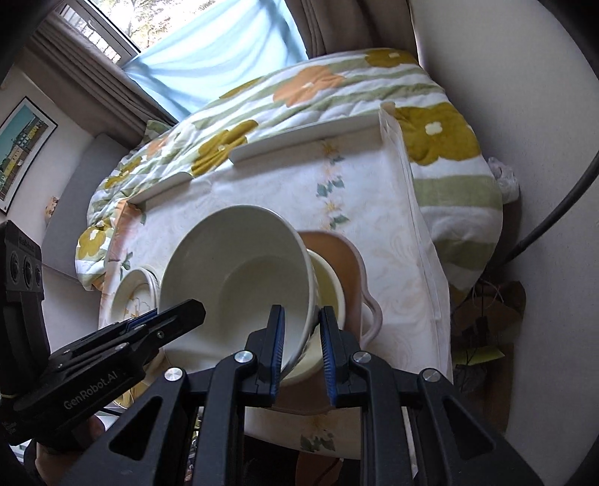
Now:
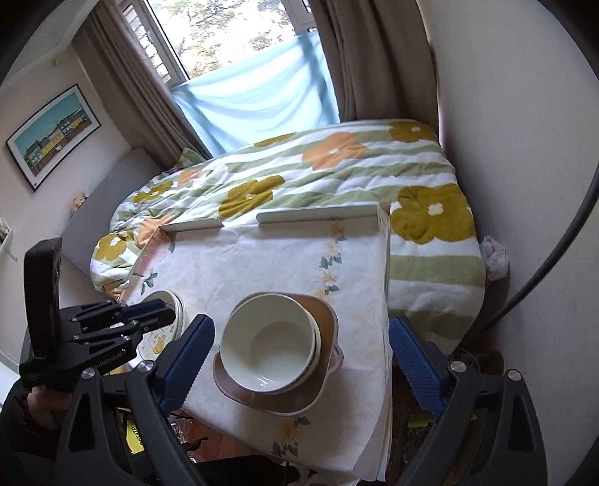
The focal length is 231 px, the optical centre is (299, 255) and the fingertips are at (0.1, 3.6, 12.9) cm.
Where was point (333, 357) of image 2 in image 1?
[365, 317]
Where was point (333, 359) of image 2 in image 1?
[366, 319]
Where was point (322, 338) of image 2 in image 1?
[343, 288]
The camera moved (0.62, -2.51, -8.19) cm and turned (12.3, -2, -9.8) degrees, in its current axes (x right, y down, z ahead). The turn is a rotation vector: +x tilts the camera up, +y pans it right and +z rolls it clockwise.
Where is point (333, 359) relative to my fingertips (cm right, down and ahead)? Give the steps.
Match in image 1: (366, 319)
Lens distortion: small
With the camera's turn undone = (366, 319) rotated by (-12.3, 2, 9.8) degrees = (364, 390)
Parallax in x = 364 - 333 = 31 px
Pixels from centre = 364 - 299 = 65 px
Depth = (focal length * move right - pixels from centre * move ahead) / parallax = (231 * 0.62 - 65 * (-8.19)) / 31 = (143.22 - (-532.35)) / 31 = 675.57 / 31 = 21.8 cm
Right of the camera ~ 3.4 cm
Down from the camera ~ 10.6 cm
From the fingertips = (right, down, depth) - fingertips = (3.4, 10.6, 21.8) - (0.1, 3.6, 12.9) = (3.3, 7.0, 8.9) cm
Would the fingertips close on that exact spot? no
